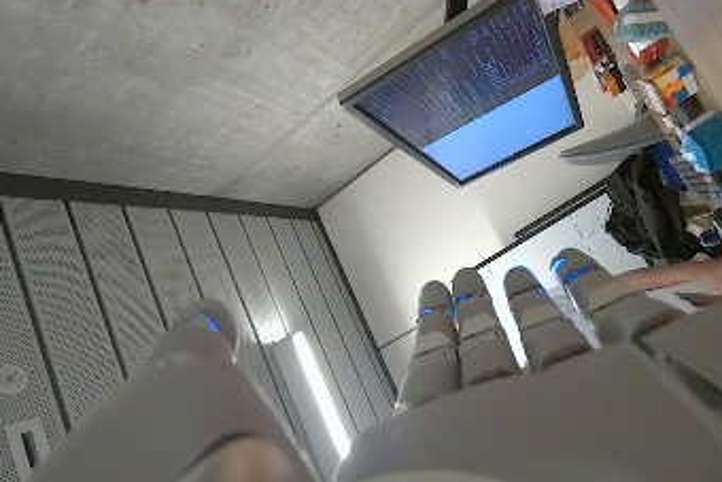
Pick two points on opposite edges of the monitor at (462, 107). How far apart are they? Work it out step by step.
Real size ≈ 36.3 cm
Endpoints: (400, 148), (559, 45)
Size in the image = √((559 − 400)² + (148 − 45)²) = 189 px
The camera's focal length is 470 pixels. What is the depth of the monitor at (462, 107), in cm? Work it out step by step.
Distance = focal length × real size ÷ size in the image = 470 × 36.3 ÷ 189 = 90.3 cm
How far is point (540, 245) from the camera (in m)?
2.17
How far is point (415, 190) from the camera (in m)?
2.65
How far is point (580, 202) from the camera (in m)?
2.11
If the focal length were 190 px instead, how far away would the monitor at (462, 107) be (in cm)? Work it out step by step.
Distance = focal length × real size ÷ size in the image = 190 × 36.3 ÷ 189 = 36.5 cm
